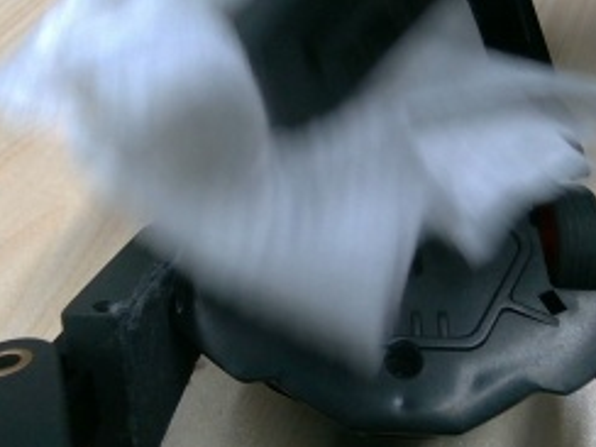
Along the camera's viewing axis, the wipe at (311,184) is 6cm out.
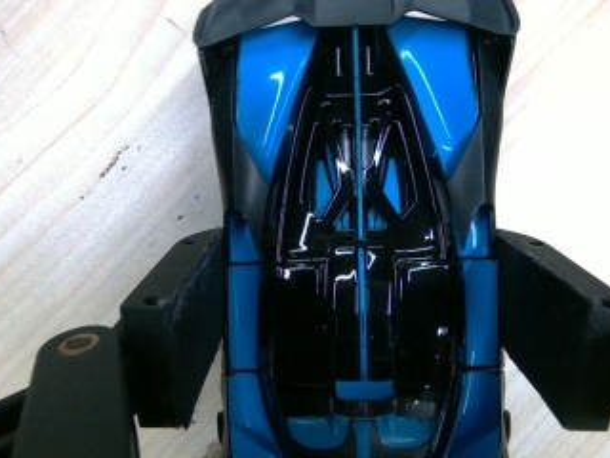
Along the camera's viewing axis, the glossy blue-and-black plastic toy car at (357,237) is 8cm out.
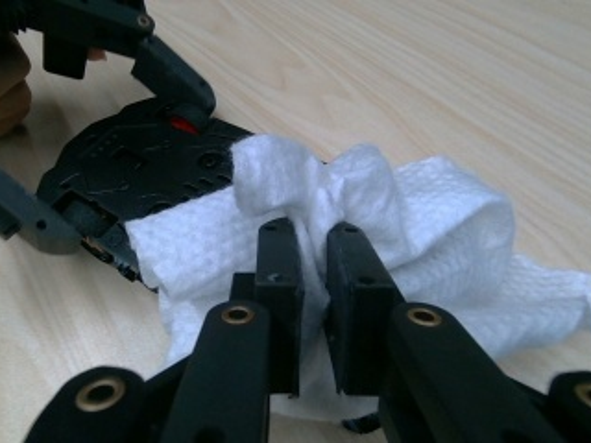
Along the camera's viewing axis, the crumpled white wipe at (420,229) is 11cm out.
